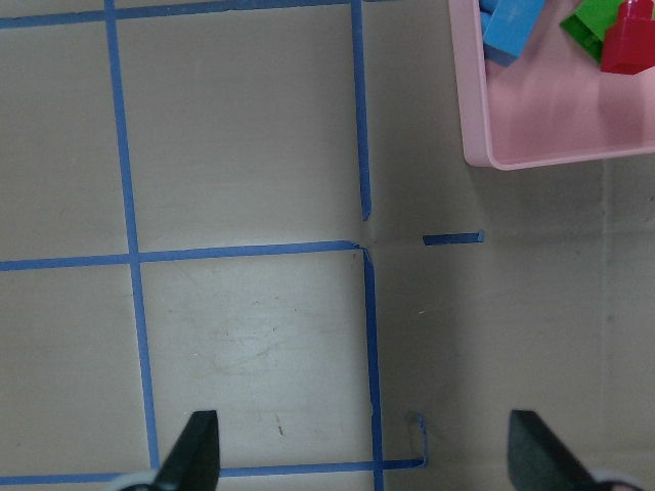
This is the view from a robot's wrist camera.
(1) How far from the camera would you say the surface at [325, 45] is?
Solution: 46 centimeters
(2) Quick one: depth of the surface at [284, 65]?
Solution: 47 centimeters
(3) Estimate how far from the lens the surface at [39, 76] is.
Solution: 47 centimeters
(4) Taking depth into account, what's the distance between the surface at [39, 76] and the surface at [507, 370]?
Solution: 56 centimeters
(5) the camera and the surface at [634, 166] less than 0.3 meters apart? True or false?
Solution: false
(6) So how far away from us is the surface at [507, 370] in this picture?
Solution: 50 centimeters
